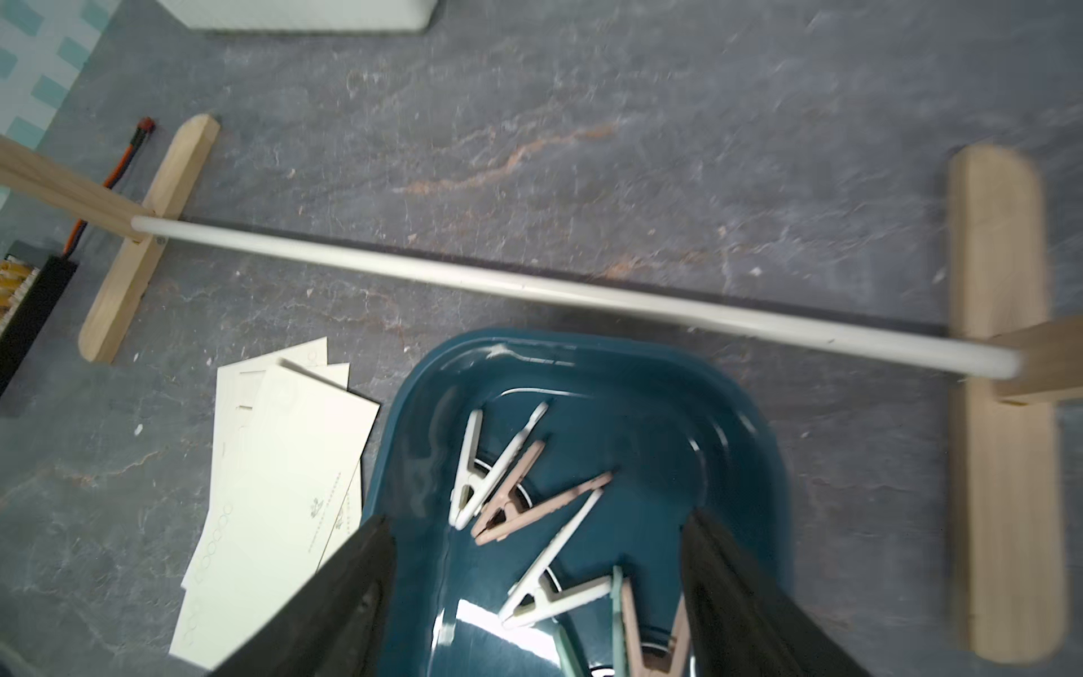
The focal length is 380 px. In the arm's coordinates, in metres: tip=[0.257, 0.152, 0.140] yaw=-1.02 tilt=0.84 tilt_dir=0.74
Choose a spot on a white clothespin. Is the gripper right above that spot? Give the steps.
White clothespin: pixel (516, 614)
Going straight down, the gripper lands at: (579, 512)
Error right in the image ≈ -0.035 m
Error up in the image ≈ -0.047 m
Image right, in the arm's axes = (cos(yaw), sin(yaw)) = (cos(-1.02), sin(-1.02)) = (0.523, -0.852)
Image up, in the arm's axes = (-sin(yaw), cos(yaw)) = (0.852, 0.523)
Move = error right × image right + error up × image up = -0.035 × (0.523, -0.852) + (-0.047) × (0.852, 0.523) = (-0.058, 0.005) m
New position = tip + move = (0.257, 0.152) + (-0.058, 0.005) = (0.199, 0.157) m
Length of the move = √((-0.058)² + 0.005²) = 0.058 m
Lined up (within 0.02 m)? 0.058 ≥ 0.02, so no
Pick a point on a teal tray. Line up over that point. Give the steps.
Teal tray: pixel (648, 417)
Going straight down, the gripper lands at: (579, 512)
Error right in the image ≈ 0.040 m
Error up in the image ≈ 0.046 m
Image right, in the arm's axes = (cos(yaw), sin(yaw)) = (cos(-1.02), sin(-1.02)) = (0.523, -0.852)
Image up, in the arm's axes = (-sin(yaw), cos(yaw)) = (0.852, 0.523)
Move = error right × image right + error up × image up = 0.040 × (0.523, -0.852) + 0.046 × (0.852, 0.523) = (0.060, -0.010) m
New position = tip + move = (0.257, 0.152) + (0.060, -0.010) = (0.317, 0.142) m
Length of the move = √(0.060² + (-0.010)²) = 0.061 m
Already lined up (within 0.02 m)? 0.061 ≥ 0.02, so no
